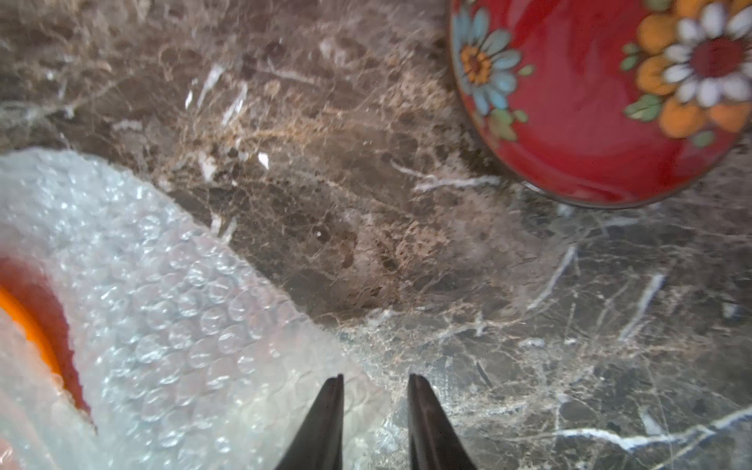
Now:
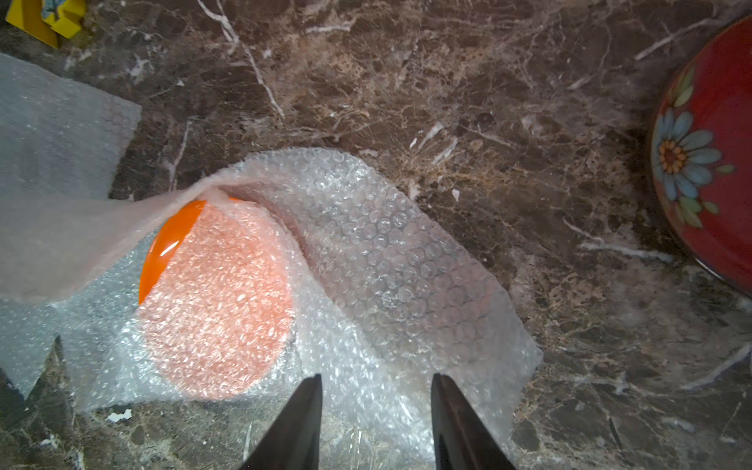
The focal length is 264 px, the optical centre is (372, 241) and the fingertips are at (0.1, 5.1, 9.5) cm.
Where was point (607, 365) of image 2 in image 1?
[464, 310]
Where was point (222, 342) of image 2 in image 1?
out of view
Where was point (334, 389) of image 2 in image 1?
out of view
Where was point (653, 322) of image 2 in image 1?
[495, 251]
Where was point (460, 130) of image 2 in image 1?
[248, 71]
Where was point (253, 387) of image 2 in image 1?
out of view
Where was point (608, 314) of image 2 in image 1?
[456, 256]
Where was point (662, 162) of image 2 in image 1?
[468, 73]
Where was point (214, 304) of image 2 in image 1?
out of view
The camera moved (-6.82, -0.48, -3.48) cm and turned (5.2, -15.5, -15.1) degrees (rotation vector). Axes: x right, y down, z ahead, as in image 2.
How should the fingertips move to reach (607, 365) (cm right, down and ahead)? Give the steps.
Same point in image 1: (464, 310)
Lens distortion: small
Corrected for the turn = (464, 310) rotated by (-5.2, 15.5, 15.1) degrees = (529, 384)
Parallax in x = 529 - 607 = -78 px
Pixels from centre = 529 - 372 = 157 px
Depth = (focal length · move right - pixels from centre · move ahead) / parallax = (264 · (-6.82) - 157 · (-3.48)) / (-78) = (-1800.48 - (-546.36)) / (-78) = -1254.12 / (-78) = 16.1 cm
Right of the camera ≈ 14.4 cm
Down from the camera ≈ 7.0 cm
Offset = (right, down, depth) - fingertips = (14.4, 7.0, 16.1) - (0.1, 5.1, 9.5) = (14.3, 1.9, 6.6) cm
If I closed now, would that point be between the fingertips? no
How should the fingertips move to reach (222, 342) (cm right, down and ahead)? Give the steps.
Same point in image 1: out of view, so can't triangulate
Depth ≈ 20.1 cm
Right of the camera ≈ -11.4 cm
Down from the camera ≈ 7.2 cm
Offset = (right, down, depth) - fingertips = (-11.4, 7.2, 20.1) - (0.1, 5.1, 9.5) = (-11.5, 2.1, 10.6) cm
If I closed now, would that point be between the fingertips? no
